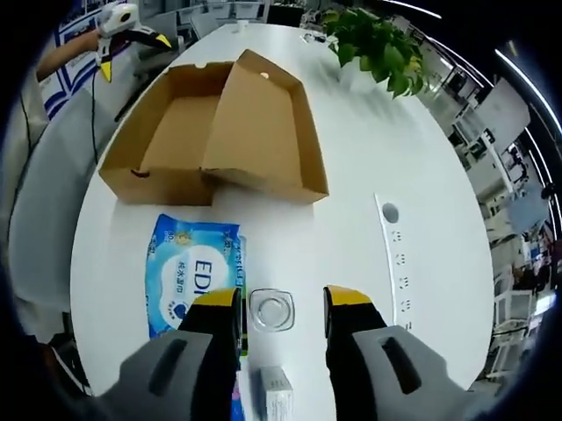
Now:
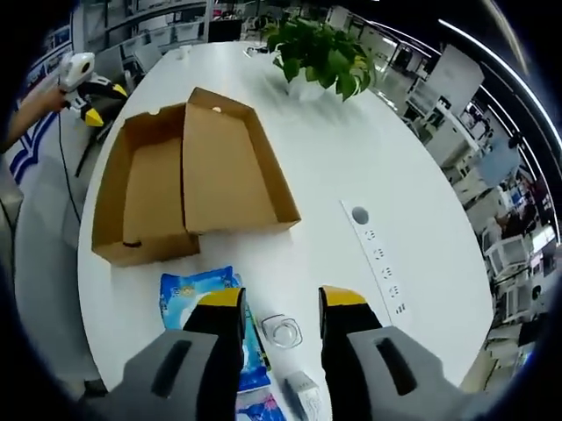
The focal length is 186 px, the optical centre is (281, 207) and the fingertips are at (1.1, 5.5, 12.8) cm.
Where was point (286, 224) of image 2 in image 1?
[311, 194]
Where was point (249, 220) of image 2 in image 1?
[273, 173]
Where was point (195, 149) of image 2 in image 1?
[233, 100]
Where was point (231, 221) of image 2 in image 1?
[253, 168]
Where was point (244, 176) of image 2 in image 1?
[278, 138]
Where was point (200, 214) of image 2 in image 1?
[220, 157]
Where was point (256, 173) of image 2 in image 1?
[292, 141]
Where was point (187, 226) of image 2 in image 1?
[202, 164]
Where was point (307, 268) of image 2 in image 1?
[320, 251]
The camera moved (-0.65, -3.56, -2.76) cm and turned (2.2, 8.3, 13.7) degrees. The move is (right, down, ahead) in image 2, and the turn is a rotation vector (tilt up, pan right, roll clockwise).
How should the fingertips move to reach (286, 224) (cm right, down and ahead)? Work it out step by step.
Same point in image 1: (311, 194)
Lens distortion: small
Corrected for the turn = (311, 194) rotated by (-2.2, -8.3, -13.7) degrees = (281, 198)
Shift in y = 198 − 224 = -26 px
Pixels from centre = 198 − 207 = -9 px
Depth = (focal length × move down − pixels from centre × move ahead) ÷ shift = (186 × (-3.56) − (-9) × (-2.76)) ÷ (-26) = (-662.16 − 24.84) ÷ (-26) = -687 ÷ (-26) = 26.4 cm
Right of the camera = (x − centre x) × depth ÷ focal length = (286 − 281) × 26.4 ÷ 186 = 0.7 cm
Down from the camera = (y − centre y) × depth ÷ focal length = (224 − 207) × 26.4 ÷ 186 = 2.4 cm
Offset = (right, down, depth) − fingertips = (0.7, 2.4, 26.4) − (1.1, 5.5, 12.8) = (-0.4, -3.1, 13.6) cm
Between the fingers? no
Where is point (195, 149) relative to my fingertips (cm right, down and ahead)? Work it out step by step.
Same point in image 1: (233, 100)
Lens distortion: too large to triangulate
Depth ≈ 25.8 cm
Right of the camera ≈ -13.6 cm
Down from the camera ≈ -9.1 cm
Offset = (right, down, depth) − fingertips = (-13.6, -9.1, 25.8) − (1.1, 5.5, 12.8) = (-14.7, -14.6, 13.0) cm
Between the fingers? no
